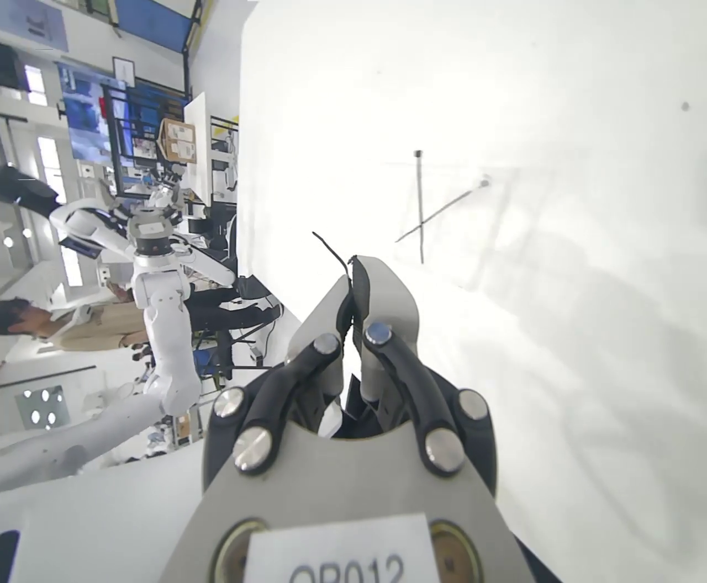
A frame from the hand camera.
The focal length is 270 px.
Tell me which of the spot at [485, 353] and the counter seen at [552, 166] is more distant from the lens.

The spot at [485, 353]

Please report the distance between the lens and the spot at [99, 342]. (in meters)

1.529 m

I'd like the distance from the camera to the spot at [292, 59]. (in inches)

16.3 in

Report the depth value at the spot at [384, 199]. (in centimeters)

27.8 cm

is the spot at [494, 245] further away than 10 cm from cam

Yes

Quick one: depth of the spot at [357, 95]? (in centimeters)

29.8 cm

